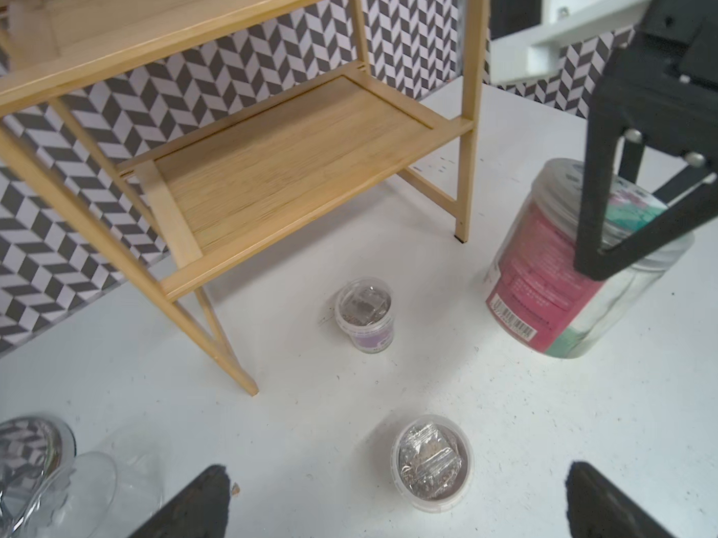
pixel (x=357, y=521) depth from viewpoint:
310 millimeters
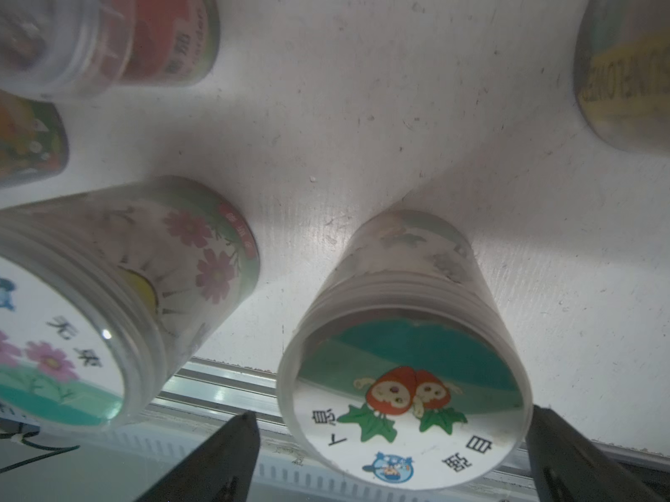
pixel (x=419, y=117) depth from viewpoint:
132 millimeters
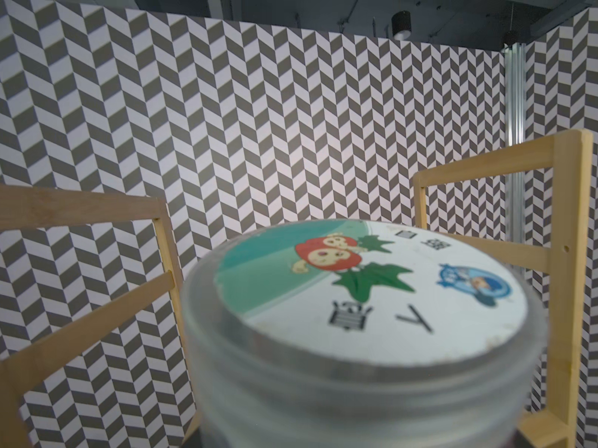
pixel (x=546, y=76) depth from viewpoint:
511 millimeters
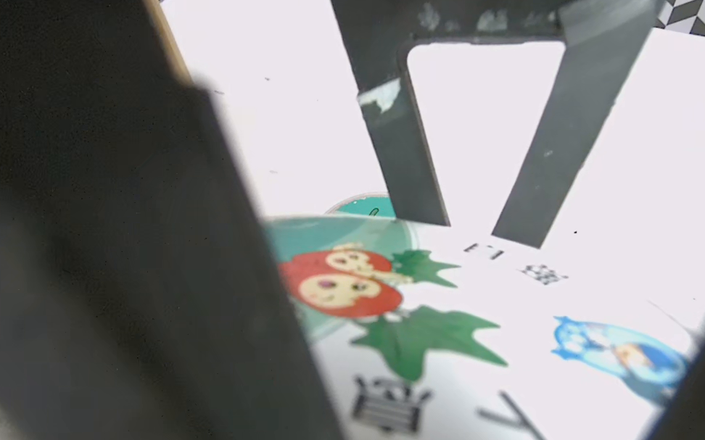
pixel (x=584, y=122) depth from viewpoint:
101 millimeters
